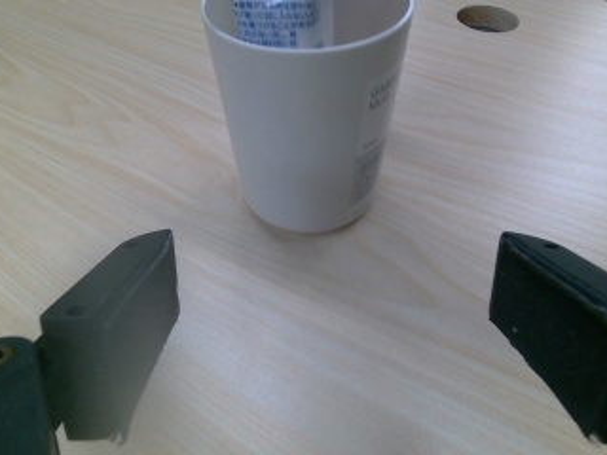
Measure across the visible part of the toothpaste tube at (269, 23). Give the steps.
Actual size ≈ 3.2 cm
Endpoints: (236, 23), (332, 23)
Size in pixels = 332 - 236 = 96 px
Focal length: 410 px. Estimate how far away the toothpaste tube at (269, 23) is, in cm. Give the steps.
Depth = focal length × actual size / size in pixels = 410 × 3.2 / 96 = 13.7 cm
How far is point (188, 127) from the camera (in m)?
0.257
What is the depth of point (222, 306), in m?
0.178
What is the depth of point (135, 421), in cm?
14.9
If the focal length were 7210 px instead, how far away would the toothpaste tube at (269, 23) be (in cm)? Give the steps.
Depth = focal length × actual size / size in pixels = 7210 × 3.2 / 96 = 240.3 cm
